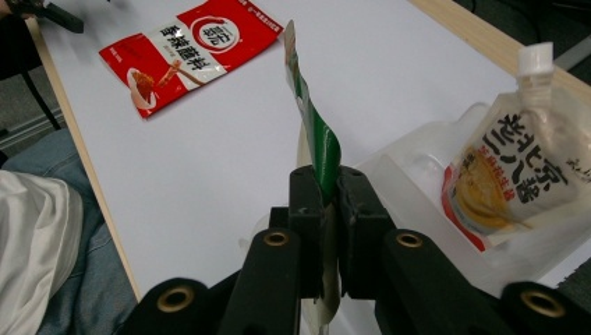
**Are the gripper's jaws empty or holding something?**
The jaws are holding a thin packet with some green on it.

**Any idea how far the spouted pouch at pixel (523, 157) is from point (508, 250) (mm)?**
About 125 mm.

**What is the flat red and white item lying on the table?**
A food seasoning packet

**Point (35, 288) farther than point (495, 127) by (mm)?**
About 134 mm.

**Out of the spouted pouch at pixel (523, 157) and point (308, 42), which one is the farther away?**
Point (308, 42).

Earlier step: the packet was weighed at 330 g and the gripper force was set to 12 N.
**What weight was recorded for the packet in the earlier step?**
The packet was recorded at 330 g.

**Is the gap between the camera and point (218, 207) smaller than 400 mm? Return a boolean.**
True

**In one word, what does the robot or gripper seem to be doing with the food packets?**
Sorting

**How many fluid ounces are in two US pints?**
32 fluid ounces

